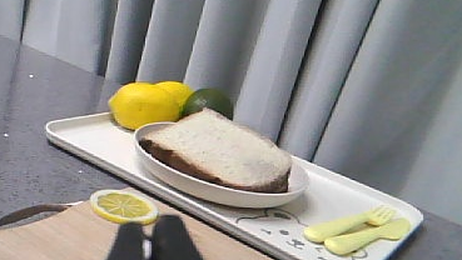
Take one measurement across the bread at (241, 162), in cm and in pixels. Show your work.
Physical span ~ 14.2 cm
Endpoints: (165, 126), (287, 185)
Span in the image = sqrt((287 - 165)**2 + (185 - 126)**2) = 136 px
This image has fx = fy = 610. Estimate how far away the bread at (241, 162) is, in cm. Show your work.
Depth = focal length * physical span / span in the image = 610 * 14.2 / 136 = 63.7 cm
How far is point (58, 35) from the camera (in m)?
1.103
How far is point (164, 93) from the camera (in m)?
0.773
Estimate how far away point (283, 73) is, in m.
0.842
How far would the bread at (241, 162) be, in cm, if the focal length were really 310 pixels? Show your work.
Depth = focal length * physical span / span in the image = 310 * 14.2 / 136 = 32.4 cm
